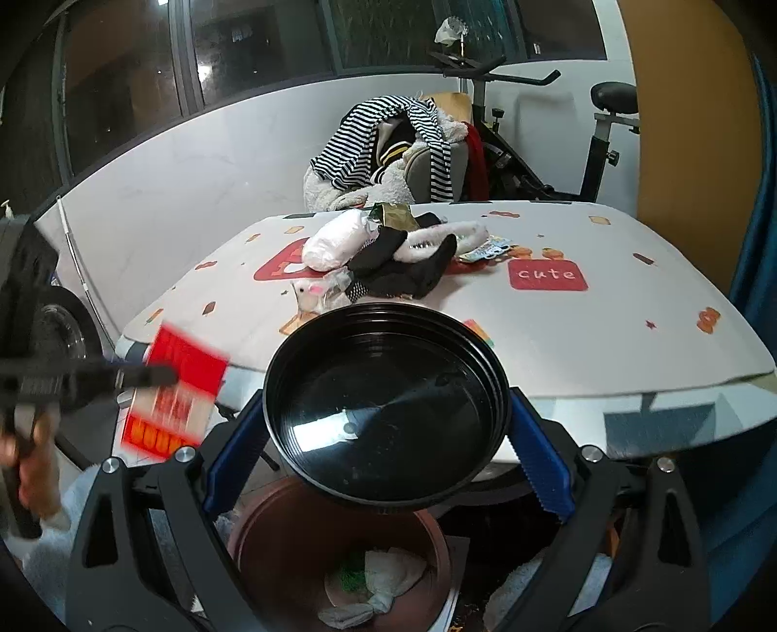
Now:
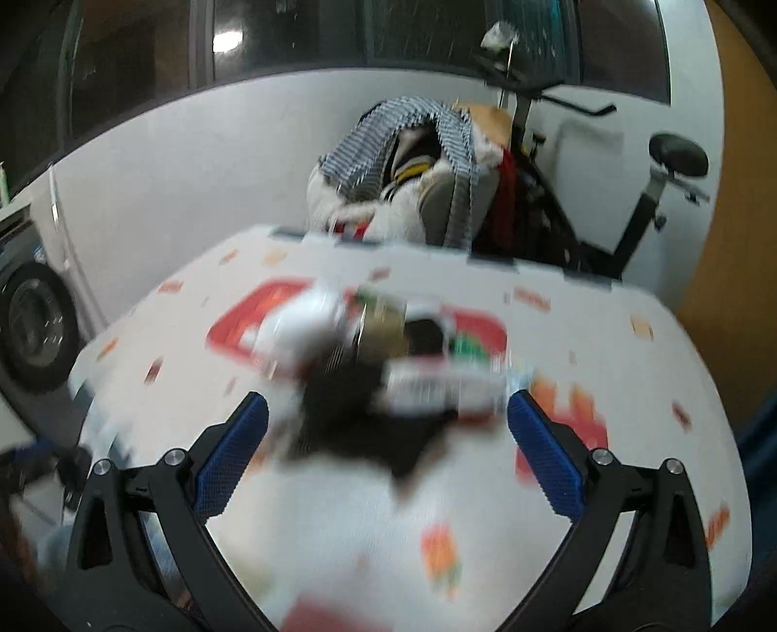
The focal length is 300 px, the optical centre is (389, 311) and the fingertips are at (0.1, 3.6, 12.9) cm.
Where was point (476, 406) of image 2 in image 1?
[472, 259]
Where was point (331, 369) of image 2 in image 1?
[366, 247]
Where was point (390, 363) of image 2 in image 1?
[407, 229]
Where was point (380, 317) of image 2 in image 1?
[395, 209]
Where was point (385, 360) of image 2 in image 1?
[404, 231]
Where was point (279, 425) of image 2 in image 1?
[332, 290]
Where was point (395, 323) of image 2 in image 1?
[405, 213]
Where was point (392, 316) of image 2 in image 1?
[403, 208]
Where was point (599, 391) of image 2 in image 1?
[566, 250]
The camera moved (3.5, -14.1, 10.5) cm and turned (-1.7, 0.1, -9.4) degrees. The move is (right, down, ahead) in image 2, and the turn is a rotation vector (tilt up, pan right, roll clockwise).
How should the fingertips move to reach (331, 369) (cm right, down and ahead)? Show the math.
Match in image 1: (366, 247)
Lens distortion: small
Without the rotation = (366, 247) rotated by (1.7, -0.1, 9.4) degrees = (377, 235)
Parallax in y = 235 - 369 = -134 px
Pixels from centre = 235 - 311 = -76 px
Depth = (focal length * move down - pixels from centre * move ahead) / parallax = (300 * (-14.1) - (-76) * 10.5) / (-134) = (-4230 - (-798)) / (-134) = -3432 / (-134) = 25.6 cm
Right of the camera: about -5.1 cm
Down from the camera: about 5.1 cm
From the fingertips = (right, down, depth) - fingertips = (-5.1, 5.1, 25.6) - (0.1, 3.6, 12.9) = (-5.2, 1.5, 12.7) cm
Between the fingers? no
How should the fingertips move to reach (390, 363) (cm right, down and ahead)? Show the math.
Match in image 1: (407, 229)
Lens distortion: small
Without the rotation = (407, 229) rotated by (1.7, -0.1, 9.4) degrees = (421, 223)
Parallax in y = 223 - 363 = -140 px
Pixels from centre = 223 - 311 = -88 px
Depth = (focal length * move down - pixels from centre * move ahead) / parallax = (300 * (-14.1) - (-88) * 10.5) / (-140) = (-4230 - (-924)) / (-140) = -3306 / (-140) = 23.6 cm
Right of the camera = (x - centre x) * depth / focal length = (390 - 389) * 23.6 / 300 = 0.1 cm
Down from the camera = (y - centre y) * depth / focal length = (363 - 311) * 23.6 / 300 = 4.1 cm
From the fingertips = (right, down, depth) - fingertips = (0.1, 4.1, 23.6) - (0.1, 3.6, 12.9) = (0.0, 0.5, 10.7) cm
Between the fingers? no
